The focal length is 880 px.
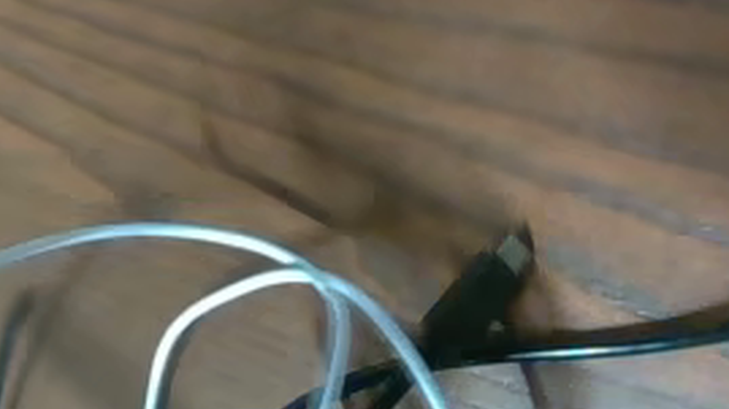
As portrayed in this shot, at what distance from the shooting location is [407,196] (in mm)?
211

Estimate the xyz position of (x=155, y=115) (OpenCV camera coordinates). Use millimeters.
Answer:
(-60, -26, 250)

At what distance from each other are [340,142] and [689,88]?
7.6cm

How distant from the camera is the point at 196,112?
24.3cm

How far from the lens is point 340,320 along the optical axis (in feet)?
0.709

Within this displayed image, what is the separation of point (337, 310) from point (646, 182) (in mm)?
74

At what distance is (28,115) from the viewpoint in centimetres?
27.8

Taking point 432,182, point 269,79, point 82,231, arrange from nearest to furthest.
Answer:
1. point 432,182
2. point 269,79
3. point 82,231

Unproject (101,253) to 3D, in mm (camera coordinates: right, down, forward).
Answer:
(-79, 14, 257)

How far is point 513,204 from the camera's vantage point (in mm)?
199

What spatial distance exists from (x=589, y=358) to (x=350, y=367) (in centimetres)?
5.5

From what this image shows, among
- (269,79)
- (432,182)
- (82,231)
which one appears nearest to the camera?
(432,182)

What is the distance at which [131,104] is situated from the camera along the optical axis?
0.255m

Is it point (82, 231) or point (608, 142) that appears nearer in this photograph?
point (608, 142)

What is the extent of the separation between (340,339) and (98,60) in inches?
4.61

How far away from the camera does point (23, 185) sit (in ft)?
0.906

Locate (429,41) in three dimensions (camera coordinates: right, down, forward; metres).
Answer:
(0.014, -0.037, 0.212)

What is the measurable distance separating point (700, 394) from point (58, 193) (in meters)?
0.187

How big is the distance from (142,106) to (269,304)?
0.238 feet

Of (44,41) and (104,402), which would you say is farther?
(44,41)

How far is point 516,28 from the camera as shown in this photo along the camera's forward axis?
7.96 inches

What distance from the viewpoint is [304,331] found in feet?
0.724
